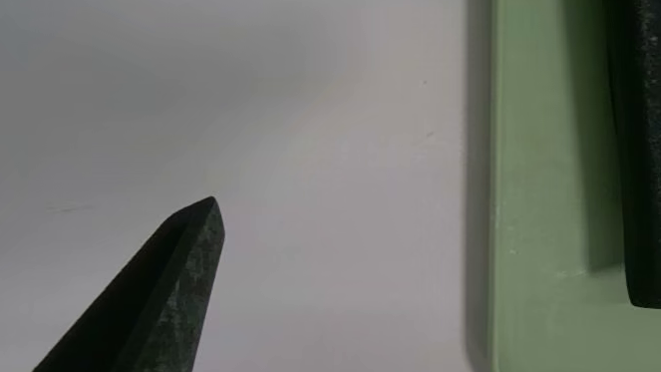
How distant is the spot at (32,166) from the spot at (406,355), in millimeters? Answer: 151
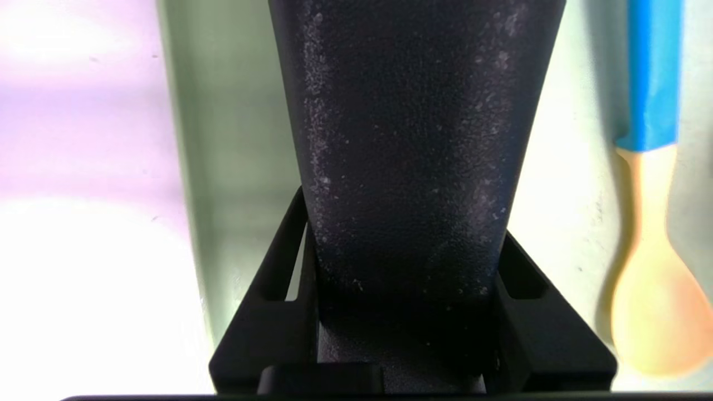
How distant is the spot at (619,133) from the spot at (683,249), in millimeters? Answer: 62
